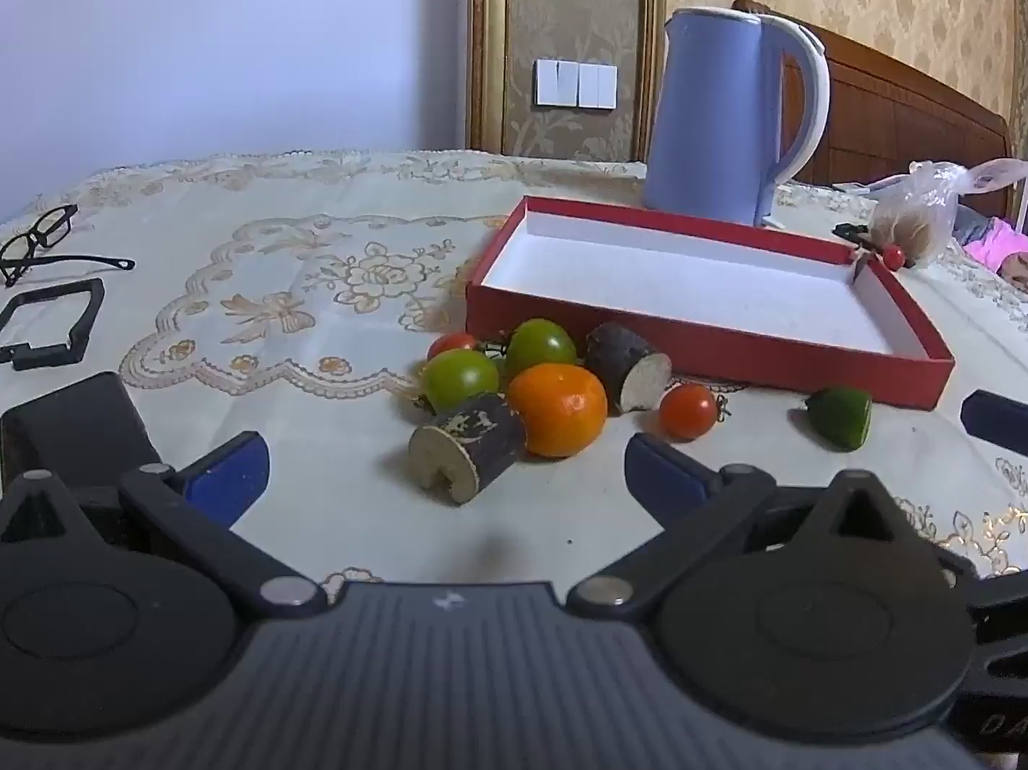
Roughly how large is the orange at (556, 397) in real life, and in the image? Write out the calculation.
Actual size ≈ 4.0 cm
Endpoints: (543, 364), (578, 450)
Size in pixels = √((578 − 543)² + (450 − 364)²) = 93 px
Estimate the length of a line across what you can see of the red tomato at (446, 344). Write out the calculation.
Actual size ≈ 2.4 cm
Endpoints: (429, 349), (474, 337)
Size in pixels = √((474 − 429)² + (349 − 337)²) = 47 px
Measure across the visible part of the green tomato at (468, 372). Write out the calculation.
Actual size ≈ 3.4 cm
Endpoints: (424, 390), (493, 362)
Size in pixels = √((493 − 424)² + (390 − 362)²) = 74 px
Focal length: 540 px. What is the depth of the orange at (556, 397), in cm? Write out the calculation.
Depth = focal length × actual size / size in pixels = 540 × 4.0 / 93 = 23.2 cm
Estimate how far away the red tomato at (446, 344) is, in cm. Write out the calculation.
Depth = focal length × actual size / size in pixels = 540 × 2.4 / 47 = 27.6 cm
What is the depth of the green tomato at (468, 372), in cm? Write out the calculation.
Depth = focal length × actual size / size in pixels = 540 × 3.4 / 74 = 24.8 cm
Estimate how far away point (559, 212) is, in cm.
45.1
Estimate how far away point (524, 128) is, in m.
1.005
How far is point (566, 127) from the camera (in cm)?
101.9
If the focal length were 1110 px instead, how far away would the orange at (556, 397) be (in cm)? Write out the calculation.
Depth = focal length × actual size / size in pixels = 1110 × 4.0 / 93 = 47.7 cm
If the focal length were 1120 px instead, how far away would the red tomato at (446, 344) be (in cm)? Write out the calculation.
Depth = focal length × actual size / size in pixels = 1120 × 2.4 / 47 = 57.2 cm
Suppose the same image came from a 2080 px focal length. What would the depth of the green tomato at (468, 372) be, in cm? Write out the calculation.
Depth = focal length × actual size / size in pixels = 2080 × 3.4 / 74 = 95.6 cm
